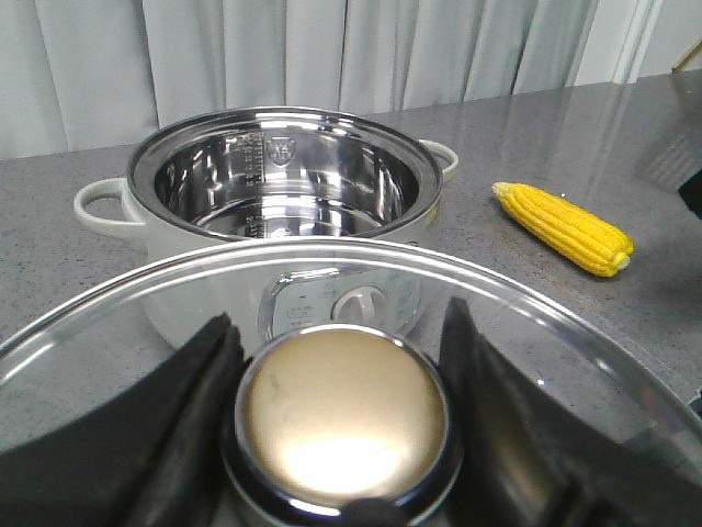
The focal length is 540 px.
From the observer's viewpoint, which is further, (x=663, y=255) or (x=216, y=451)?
(x=663, y=255)

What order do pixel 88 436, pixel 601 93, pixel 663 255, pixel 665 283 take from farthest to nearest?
pixel 601 93, pixel 663 255, pixel 665 283, pixel 88 436

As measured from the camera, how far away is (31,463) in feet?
0.212

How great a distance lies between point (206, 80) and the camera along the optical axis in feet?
2.436

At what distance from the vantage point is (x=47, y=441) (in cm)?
6.9

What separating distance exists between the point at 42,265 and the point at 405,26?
62.6 centimetres

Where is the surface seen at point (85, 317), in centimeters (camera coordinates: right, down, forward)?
(-8.0, 2.3, 16.2)

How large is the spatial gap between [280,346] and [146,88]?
69.2cm

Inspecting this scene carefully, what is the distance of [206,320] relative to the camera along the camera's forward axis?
191 millimetres

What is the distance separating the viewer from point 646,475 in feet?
0.222

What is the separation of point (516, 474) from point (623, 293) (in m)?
0.508

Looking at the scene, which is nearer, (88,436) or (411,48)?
(88,436)

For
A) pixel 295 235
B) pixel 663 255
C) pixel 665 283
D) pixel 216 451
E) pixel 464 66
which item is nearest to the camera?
pixel 216 451

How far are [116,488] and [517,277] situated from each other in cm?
51.3

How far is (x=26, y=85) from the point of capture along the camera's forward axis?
0.638 metres

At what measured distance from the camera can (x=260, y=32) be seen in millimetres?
752

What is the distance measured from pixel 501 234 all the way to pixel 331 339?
1.736ft

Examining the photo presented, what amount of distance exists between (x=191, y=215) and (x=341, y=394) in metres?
0.406

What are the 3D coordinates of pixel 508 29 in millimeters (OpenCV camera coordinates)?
(278, -373, 961)

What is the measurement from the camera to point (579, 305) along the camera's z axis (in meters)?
0.505

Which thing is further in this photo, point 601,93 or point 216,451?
point 601,93

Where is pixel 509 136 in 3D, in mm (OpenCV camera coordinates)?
(253, -165, 866)

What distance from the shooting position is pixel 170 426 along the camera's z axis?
0.078m
